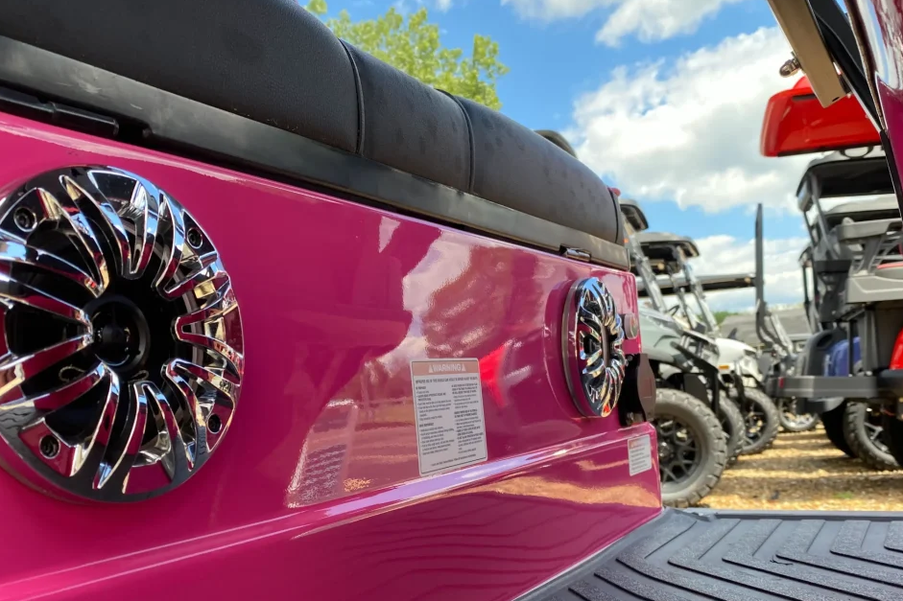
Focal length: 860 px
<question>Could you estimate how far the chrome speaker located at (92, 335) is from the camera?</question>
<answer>446 mm</answer>
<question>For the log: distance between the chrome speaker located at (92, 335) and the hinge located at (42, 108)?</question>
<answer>123 mm</answer>
